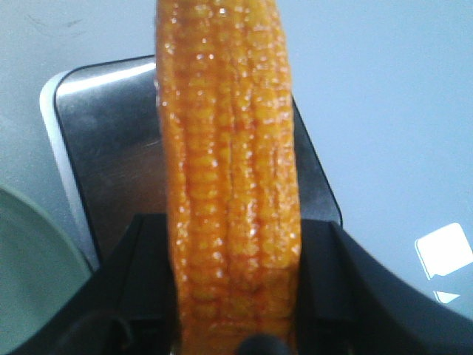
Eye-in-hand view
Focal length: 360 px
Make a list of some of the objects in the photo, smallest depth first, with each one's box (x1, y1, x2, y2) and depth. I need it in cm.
1. green bowl: [0, 186, 91, 354]; 18.1 cm
2. silver metal tray: [55, 56, 341, 258]; 18.8 cm

